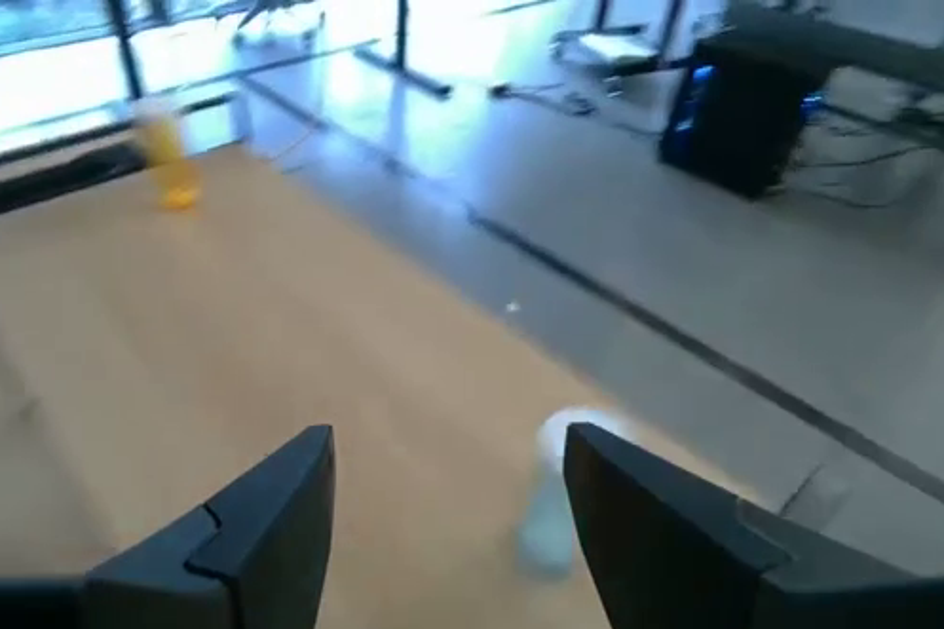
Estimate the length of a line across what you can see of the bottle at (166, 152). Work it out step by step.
True size ≈ 6.3 cm
Endpoints: (150, 96), (183, 208)
Apparent size = sqrt((183 - 150)^2 + (208 - 96)^2) = 117 px
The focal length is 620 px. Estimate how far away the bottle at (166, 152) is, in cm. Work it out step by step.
Depth = focal length * true size / apparent size = 620 * 6.3 / 117 = 33.4 cm
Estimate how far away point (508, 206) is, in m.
2.294
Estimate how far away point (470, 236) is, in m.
2.139
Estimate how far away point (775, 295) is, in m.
1.965
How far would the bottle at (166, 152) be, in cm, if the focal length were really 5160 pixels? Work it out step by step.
Depth = focal length * true size / apparent size = 5160 * 6.3 / 117 = 277.8 cm
